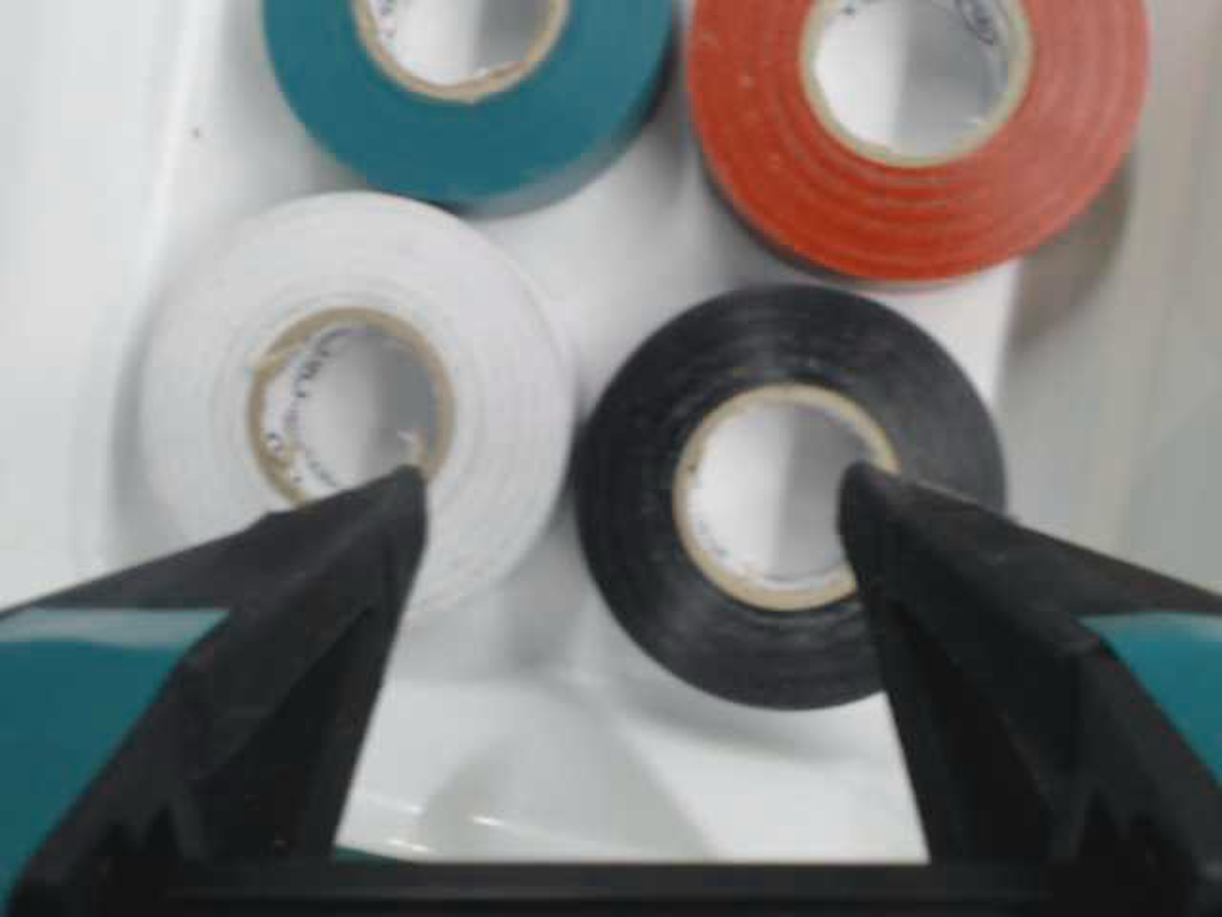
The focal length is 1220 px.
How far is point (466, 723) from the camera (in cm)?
22.0
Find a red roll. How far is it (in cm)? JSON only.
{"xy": [860, 214], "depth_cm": 19.6}
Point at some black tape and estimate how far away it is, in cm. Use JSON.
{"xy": [774, 335], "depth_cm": 19.7}
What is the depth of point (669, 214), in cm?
21.8
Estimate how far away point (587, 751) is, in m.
0.22
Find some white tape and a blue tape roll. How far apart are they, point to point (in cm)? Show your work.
White tape: at (346, 300), depth ≈ 20.8 cm
Blue tape roll: at (520, 148), depth ≈ 20.2 cm
Gap across the image ≈ 3.9 cm
Depth gap = 20.8 - 20.2 = 0.6 cm
Distance = sqrt(gap across the image^2 + depth gap^2) = sqrt(3.9^2 + 0.6^2) = 3.9 cm
